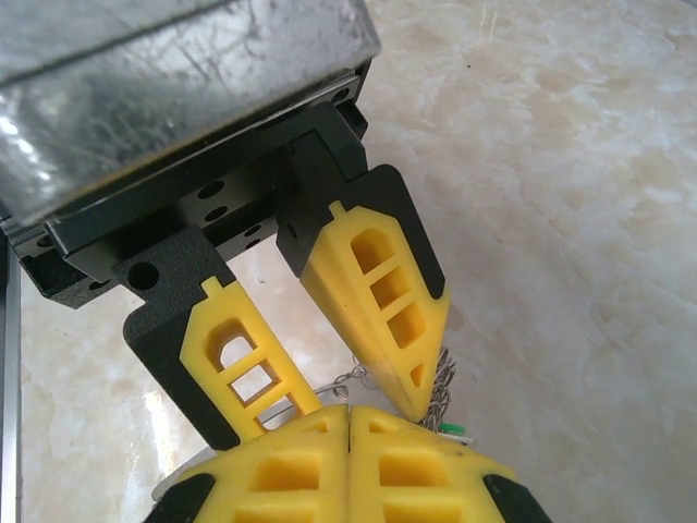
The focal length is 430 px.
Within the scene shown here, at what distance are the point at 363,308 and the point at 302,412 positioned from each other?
3.0cm

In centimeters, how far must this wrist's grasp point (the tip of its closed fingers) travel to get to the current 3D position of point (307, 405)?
1.5

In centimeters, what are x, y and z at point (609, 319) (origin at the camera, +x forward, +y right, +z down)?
(27.9, 17.1, 3.5)

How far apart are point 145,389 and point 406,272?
0.235 meters

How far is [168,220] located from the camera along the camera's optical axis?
3.88 inches

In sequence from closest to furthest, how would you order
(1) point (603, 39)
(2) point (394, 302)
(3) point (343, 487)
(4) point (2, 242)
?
(3) point (343, 487) → (2) point (394, 302) → (4) point (2, 242) → (1) point (603, 39)

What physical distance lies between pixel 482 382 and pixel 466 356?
1.9 cm

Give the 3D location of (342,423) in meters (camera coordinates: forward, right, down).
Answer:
(0.080, -0.001, 0.029)

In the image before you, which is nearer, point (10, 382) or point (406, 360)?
point (406, 360)

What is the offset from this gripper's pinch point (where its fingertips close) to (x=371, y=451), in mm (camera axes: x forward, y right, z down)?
(-23, 3, -5)

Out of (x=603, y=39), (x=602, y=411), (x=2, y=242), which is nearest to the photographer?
(x=602, y=411)

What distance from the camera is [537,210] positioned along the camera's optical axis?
33.0cm

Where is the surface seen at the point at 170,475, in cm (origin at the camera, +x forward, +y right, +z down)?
(25.0, -10.5, 12.3)

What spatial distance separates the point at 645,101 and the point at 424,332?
1.315 ft

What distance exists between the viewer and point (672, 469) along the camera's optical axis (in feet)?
0.757

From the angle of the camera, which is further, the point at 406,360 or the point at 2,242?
the point at 2,242

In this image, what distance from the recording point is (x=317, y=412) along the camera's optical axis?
0.085 m

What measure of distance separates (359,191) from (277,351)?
0.045 metres

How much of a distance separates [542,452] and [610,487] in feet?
0.118

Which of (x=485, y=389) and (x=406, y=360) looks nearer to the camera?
(x=406, y=360)

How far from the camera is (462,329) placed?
28.4 centimetres

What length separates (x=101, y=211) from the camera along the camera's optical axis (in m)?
0.088

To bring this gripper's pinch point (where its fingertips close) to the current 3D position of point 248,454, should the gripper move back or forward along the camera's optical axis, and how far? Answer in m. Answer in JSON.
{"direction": "back", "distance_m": 0.023}

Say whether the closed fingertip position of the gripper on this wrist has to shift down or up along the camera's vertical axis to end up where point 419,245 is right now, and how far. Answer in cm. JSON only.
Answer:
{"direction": "up", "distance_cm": 4.1}

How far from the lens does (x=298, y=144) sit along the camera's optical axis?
4.11 inches

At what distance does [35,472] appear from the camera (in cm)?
25.7

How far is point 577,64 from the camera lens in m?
0.420
